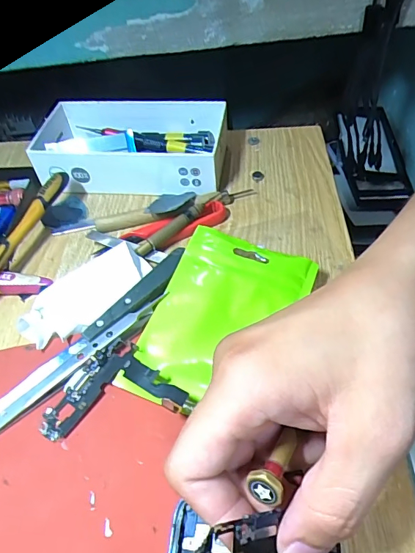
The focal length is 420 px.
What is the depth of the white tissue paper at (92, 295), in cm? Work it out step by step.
Edge pixels: (25, 339), (134, 250)
True size ≈ 9.1 cm
Size in the image = √((134 − 25)² + (339 − 250)²) = 141 px
Distance from the camera = focal length × true size / size in the image = 420 × 9.1 / 141 = 27.1 cm
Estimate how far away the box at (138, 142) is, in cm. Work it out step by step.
Edge pixels: (27, 147), (226, 147)
True size ≈ 17.3 cm
Size in the image = 226 − 27 = 199 px
Distance from the camera = focal length × true size / size in the image = 420 × 17.3 / 199 = 36.5 cm
